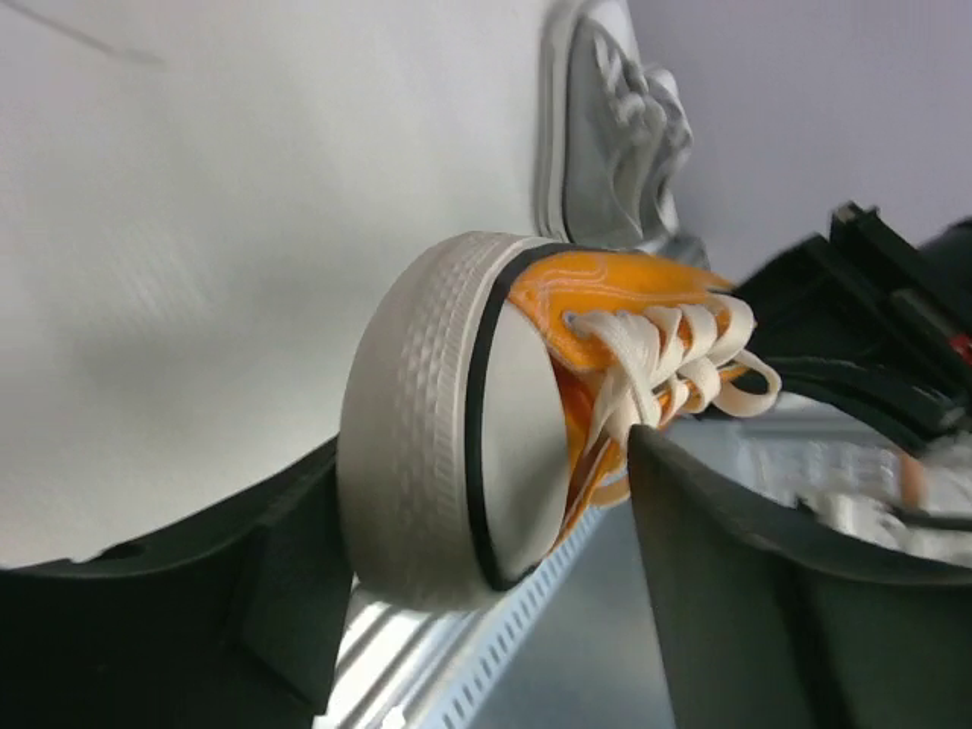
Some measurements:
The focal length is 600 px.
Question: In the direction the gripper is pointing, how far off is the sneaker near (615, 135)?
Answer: Approximately 380 mm.

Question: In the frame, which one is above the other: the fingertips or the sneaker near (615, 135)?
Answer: The sneaker near (615, 135).

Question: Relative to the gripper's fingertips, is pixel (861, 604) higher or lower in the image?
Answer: Lower.

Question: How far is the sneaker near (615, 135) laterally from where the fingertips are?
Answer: Right: 96 mm.

